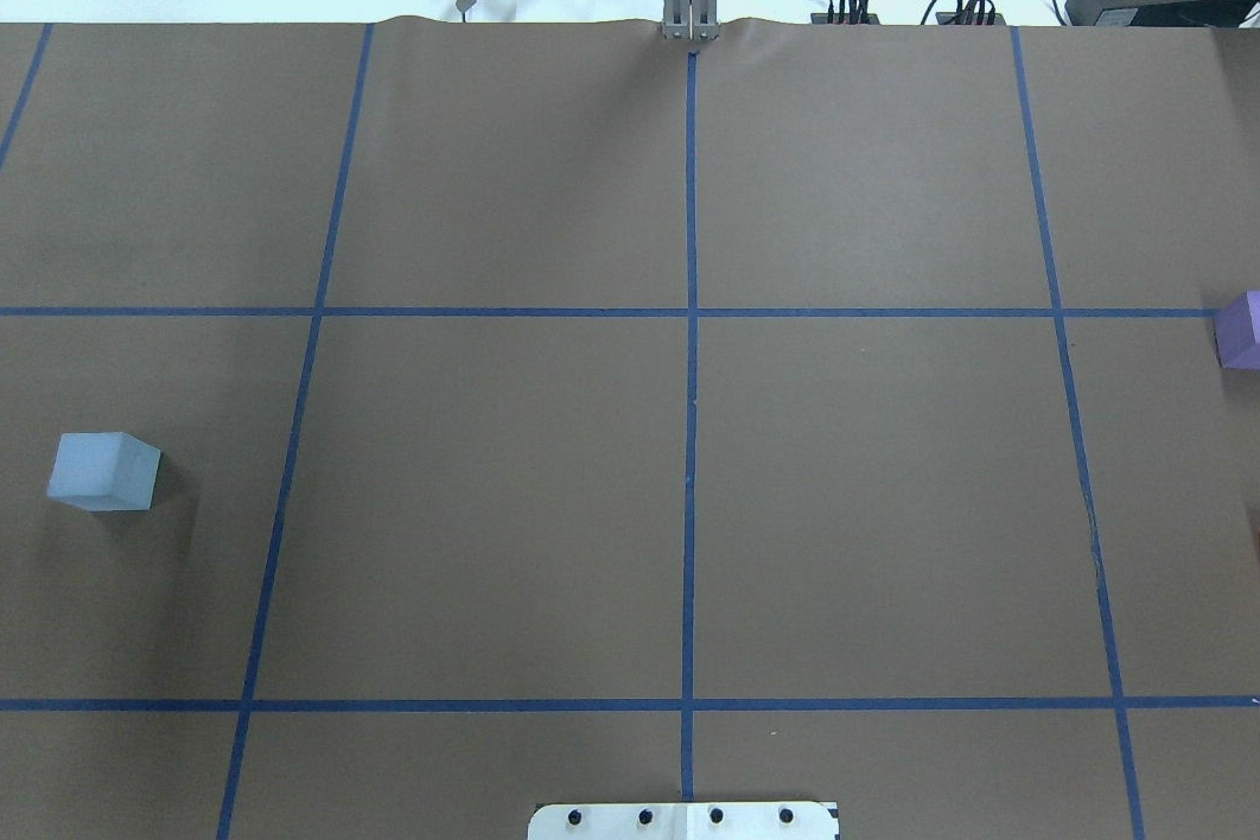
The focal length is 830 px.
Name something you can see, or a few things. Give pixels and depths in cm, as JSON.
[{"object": "purple foam block", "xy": [1253, 331], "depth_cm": 83.9}, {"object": "black power adapter box", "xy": [1088, 6], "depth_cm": 114.1}, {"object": "aluminium frame post", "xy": [689, 13], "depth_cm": 98.6}]
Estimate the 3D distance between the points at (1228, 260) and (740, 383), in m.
0.572
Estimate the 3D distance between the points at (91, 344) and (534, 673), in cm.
59.1
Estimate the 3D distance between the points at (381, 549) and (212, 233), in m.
0.430
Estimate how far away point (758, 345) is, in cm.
89.0
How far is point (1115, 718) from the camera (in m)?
0.760
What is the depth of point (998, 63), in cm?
102.8
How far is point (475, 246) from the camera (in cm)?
92.9
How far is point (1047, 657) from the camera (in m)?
0.778
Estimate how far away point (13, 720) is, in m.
0.740
